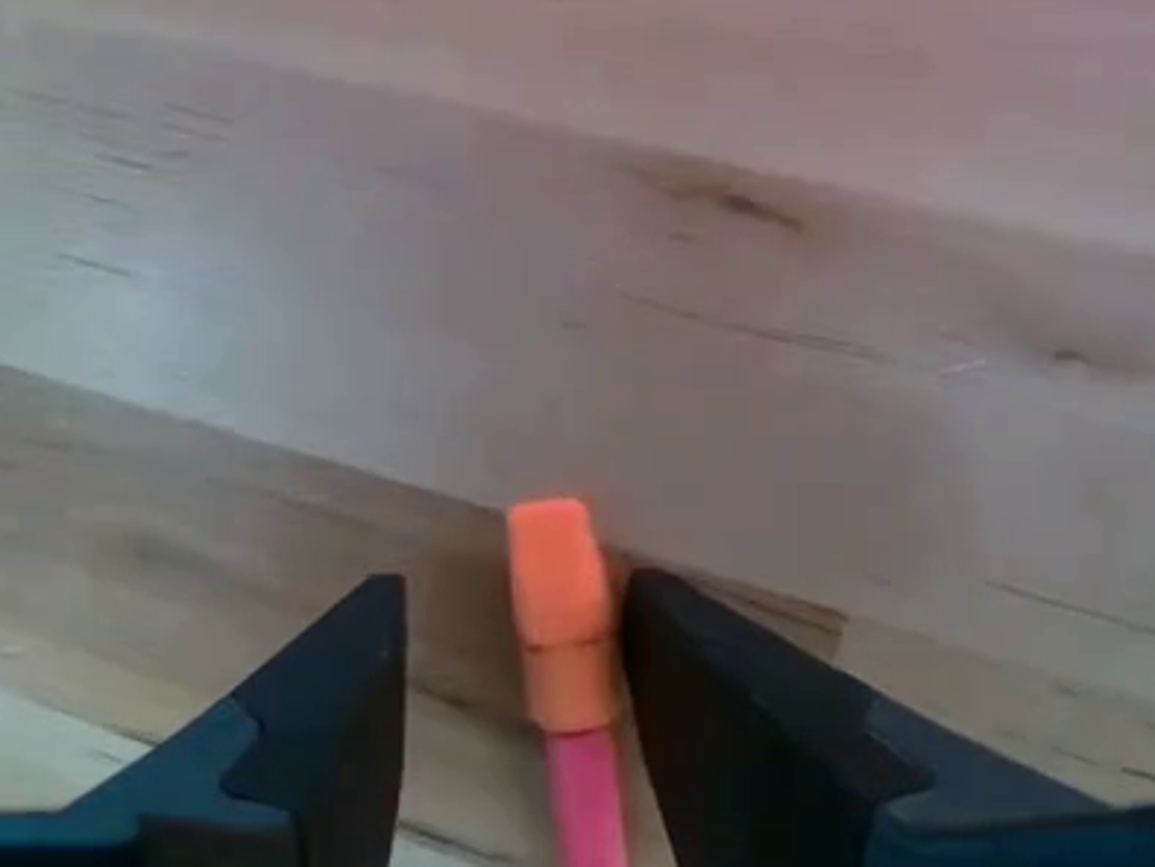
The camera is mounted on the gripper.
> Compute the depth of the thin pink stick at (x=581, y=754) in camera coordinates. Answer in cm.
10 cm
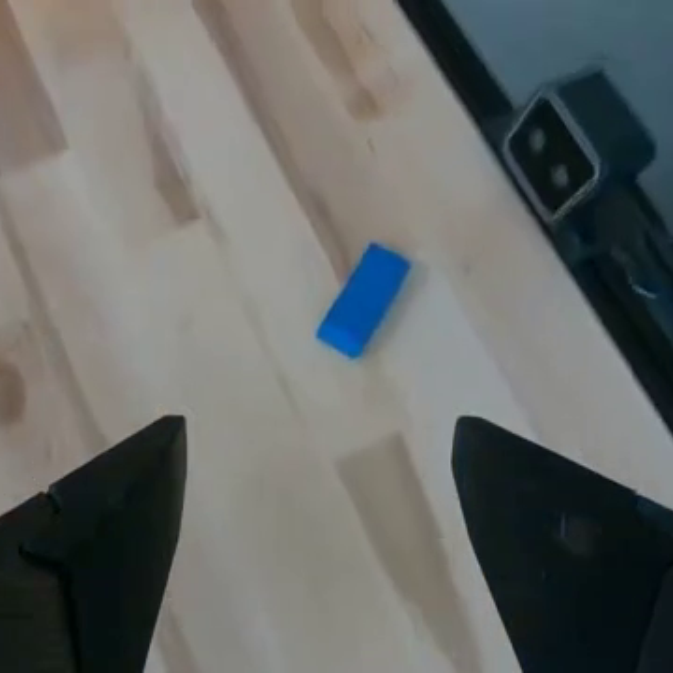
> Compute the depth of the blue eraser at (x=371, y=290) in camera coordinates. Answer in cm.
27 cm
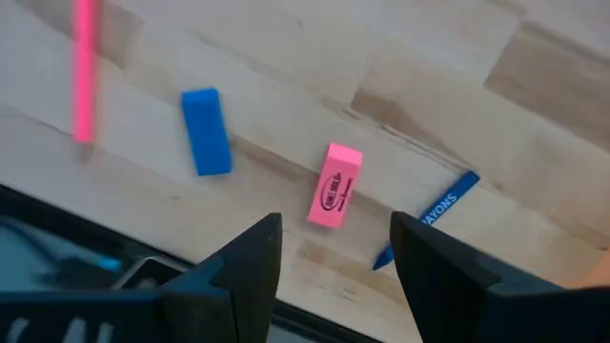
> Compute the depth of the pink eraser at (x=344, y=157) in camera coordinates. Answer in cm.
18 cm
